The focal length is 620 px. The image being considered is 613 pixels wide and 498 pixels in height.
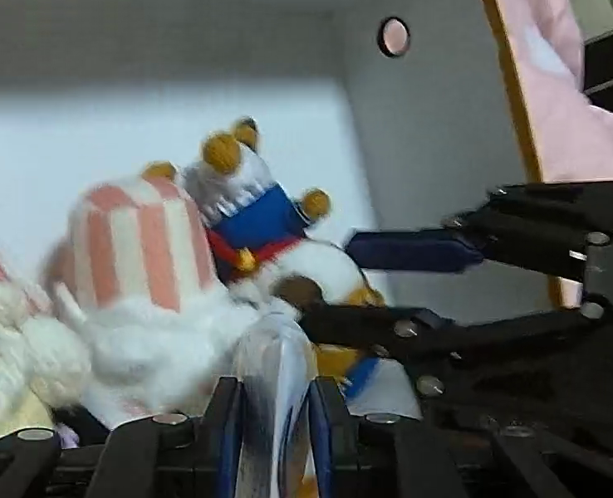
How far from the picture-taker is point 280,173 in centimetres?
31.4

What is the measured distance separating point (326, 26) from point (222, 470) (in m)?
0.296

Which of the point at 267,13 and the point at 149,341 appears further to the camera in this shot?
the point at 267,13

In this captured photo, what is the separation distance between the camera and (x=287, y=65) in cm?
32.2

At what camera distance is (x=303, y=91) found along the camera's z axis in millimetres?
328

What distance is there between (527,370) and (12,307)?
0.508 ft

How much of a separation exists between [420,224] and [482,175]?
0.050m

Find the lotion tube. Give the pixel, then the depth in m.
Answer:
(278, 439), 0.124 m

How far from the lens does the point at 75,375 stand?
177 millimetres

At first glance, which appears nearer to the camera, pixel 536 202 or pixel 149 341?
pixel 149 341

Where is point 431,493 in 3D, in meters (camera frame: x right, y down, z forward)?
(0.017, 0.033, 0.077)

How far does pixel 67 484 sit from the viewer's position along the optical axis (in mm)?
84

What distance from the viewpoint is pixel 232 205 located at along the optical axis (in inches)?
9.31

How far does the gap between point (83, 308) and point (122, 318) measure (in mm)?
16

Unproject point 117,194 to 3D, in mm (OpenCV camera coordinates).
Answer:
(-65, -19, 206)

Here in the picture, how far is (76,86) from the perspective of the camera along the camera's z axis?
0.813 ft

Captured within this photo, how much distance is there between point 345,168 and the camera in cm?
34.4

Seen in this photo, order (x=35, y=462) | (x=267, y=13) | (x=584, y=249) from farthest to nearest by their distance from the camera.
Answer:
(x=267, y=13), (x=584, y=249), (x=35, y=462)

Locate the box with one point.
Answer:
(502,24)
